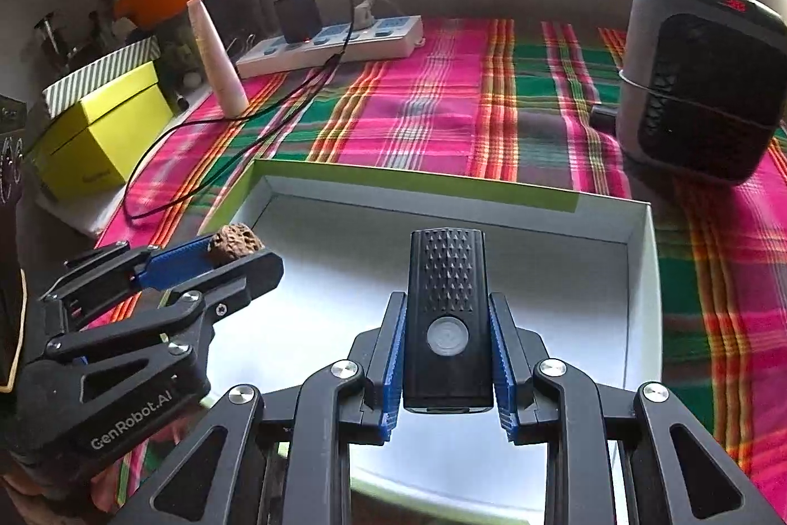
<question>Should the photographer's focus distance for the round button at column 447, row 334 be set nearer or farther compared with that for the power strip?</question>
<answer>nearer</answer>
<question>Would an on-camera flash light the round button at column 447, row 334 less strongly than the power strip?</question>
<answer>no</answer>
